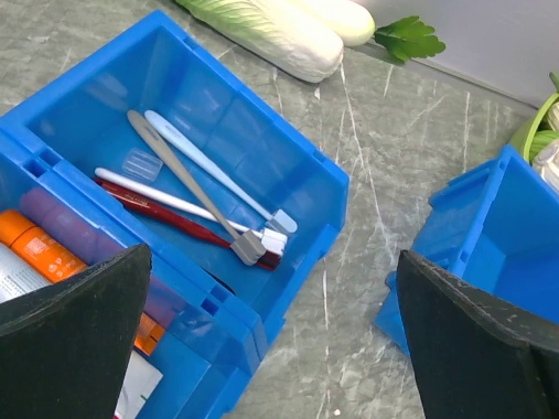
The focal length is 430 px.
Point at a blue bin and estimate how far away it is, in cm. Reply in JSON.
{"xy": [32, 162], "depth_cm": 26.1}
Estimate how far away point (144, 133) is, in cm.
40.1
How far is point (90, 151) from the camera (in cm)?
37.7
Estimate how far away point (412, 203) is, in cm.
54.2
